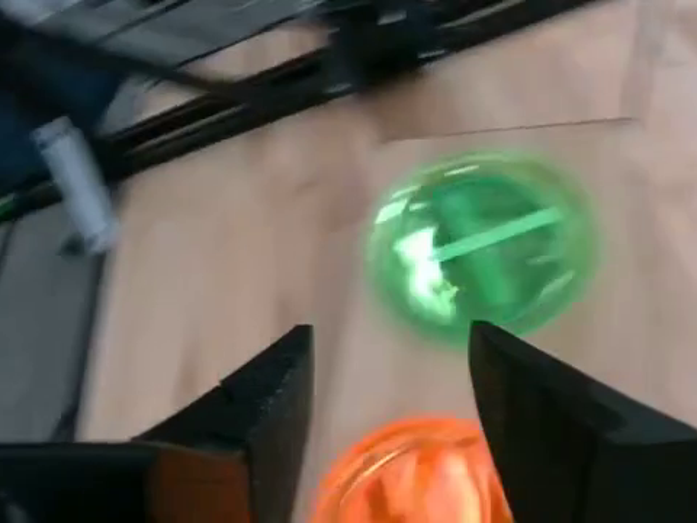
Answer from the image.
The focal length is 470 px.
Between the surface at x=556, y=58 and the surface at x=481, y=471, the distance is 40.0 cm.
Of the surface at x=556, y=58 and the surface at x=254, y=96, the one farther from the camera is the surface at x=254, y=96.
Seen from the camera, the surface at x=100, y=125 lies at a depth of 59.8 cm.
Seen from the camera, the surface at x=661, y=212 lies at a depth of 36.0 cm.
